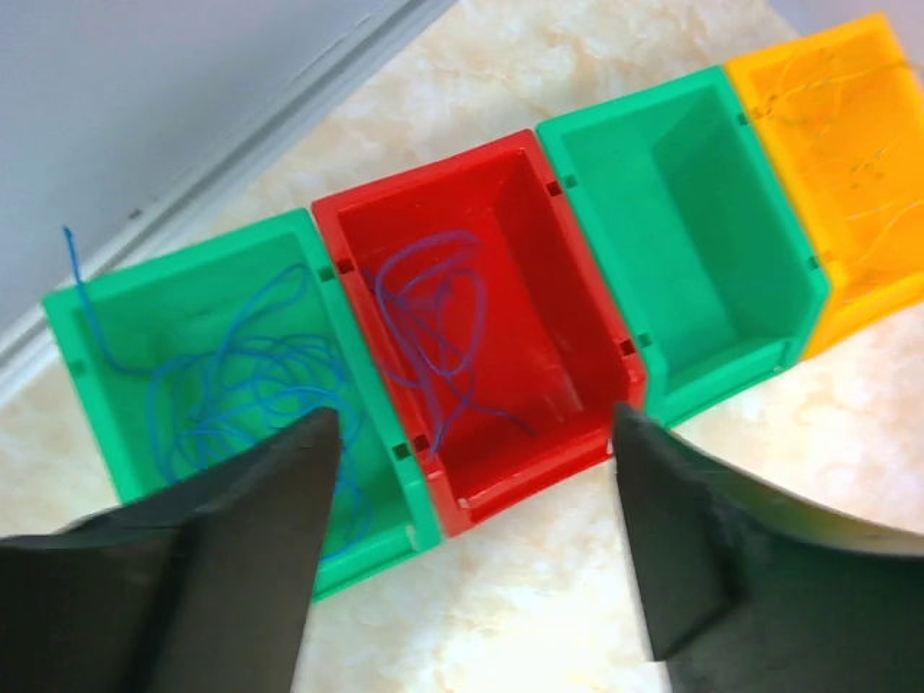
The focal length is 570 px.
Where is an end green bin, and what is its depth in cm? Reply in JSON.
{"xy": [87, 332], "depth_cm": 24.3}
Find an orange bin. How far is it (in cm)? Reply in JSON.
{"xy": [852, 145], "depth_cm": 37.0}
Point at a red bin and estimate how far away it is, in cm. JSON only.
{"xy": [556, 318], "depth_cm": 33.1}
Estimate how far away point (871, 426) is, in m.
0.386
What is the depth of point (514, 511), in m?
0.338
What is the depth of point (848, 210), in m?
0.385
